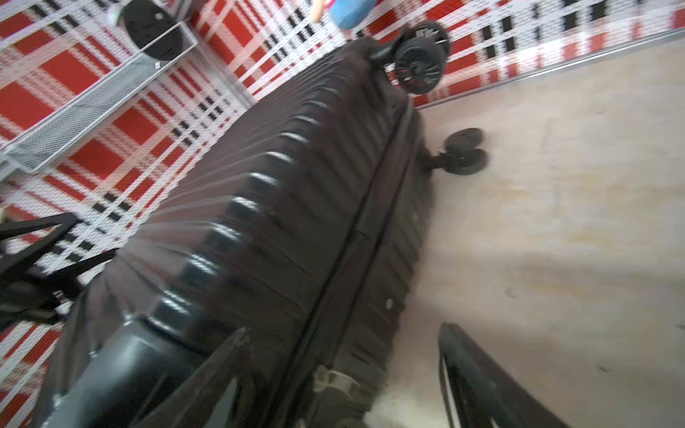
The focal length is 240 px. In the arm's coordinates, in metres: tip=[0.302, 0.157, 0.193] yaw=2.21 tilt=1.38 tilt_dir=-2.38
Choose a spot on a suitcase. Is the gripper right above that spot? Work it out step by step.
Suitcase: at (217, 317)
Spot straight below the gripper: below the image
Error right in the image ≈ -0.065 m
Error up in the image ≈ 0.022 m
Image right, in the arm's axes = (cos(yaw), sin(yaw)) = (cos(2.21), sin(2.21)) = (-0.597, 0.803)
Image up, in the arm's axes = (-sin(yaw), cos(yaw)) = (-0.803, -0.597)
Move = error right × image right + error up × image up = -0.065 × (-0.597, 0.803) + 0.022 × (-0.803, -0.597) = (0.021, -0.065) m
New position = tip + move = (0.302, 0.157) + (0.021, -0.065) = (0.323, 0.092) m
Distance to move = √(0.021² + (-0.065)²) = 0.068 m
Lined up (within 0.02 m)? 0.068 ≥ 0.02, so no
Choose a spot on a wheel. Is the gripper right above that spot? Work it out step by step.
Wheel: at (419, 57)
Spot straight below the gripper: below the image
Error right in the image ≈ 0.095 m
Error up in the image ≈ 0.246 m
Image right, in the arm's axes = (cos(yaw), sin(yaw)) = (cos(2.21), sin(2.21)) = (-0.597, 0.803)
Image up, in the arm's axes = (-sin(yaw), cos(yaw)) = (-0.803, -0.597)
Move = error right × image right + error up × image up = 0.095 × (-0.597, 0.803) + 0.246 × (-0.803, -0.597) = (-0.254, -0.071) m
New position = tip + move = (0.302, 0.157) + (-0.254, -0.071) = (0.048, 0.086) m
Distance to move = √((-0.254)² + (-0.071)²) = 0.264 m
Lined up (within 0.02 m)? 0.264 ≥ 0.02, so no
